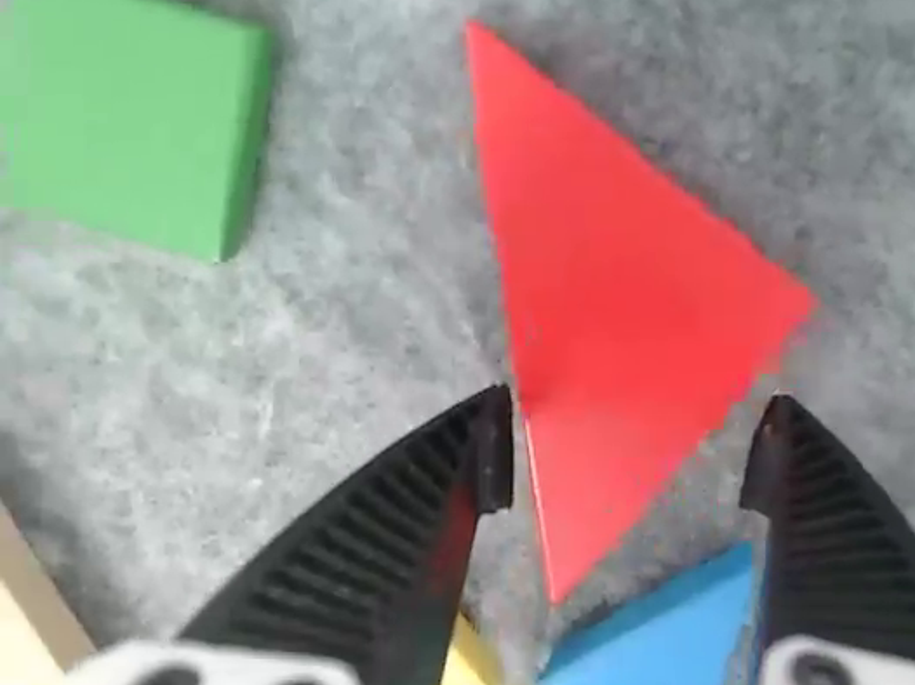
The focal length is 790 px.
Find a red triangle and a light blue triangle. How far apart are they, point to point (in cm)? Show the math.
Red triangle: at (647, 315), depth ≈ 12.4 cm
Light blue triangle: at (667, 645), depth ≈ 14.3 cm
Offset across the image ≈ 6.1 cm
Depth offset = 14.3 - 12.4 = 1.9 cm
Total distance = √(offset across the image² + depth offset²) = √(6.1² + 1.9²) = 6.4 cm
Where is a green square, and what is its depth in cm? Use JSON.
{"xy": [136, 91], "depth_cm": 11.6}
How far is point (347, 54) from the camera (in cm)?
12.4
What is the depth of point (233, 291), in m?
0.135
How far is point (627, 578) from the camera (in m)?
0.148
